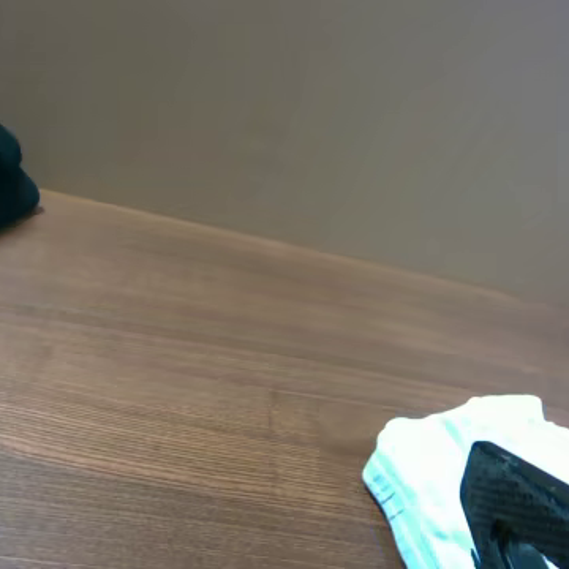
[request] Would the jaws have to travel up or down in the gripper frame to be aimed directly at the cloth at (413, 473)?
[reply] Down.
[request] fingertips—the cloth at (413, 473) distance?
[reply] Approximately 24.5 centimetres.
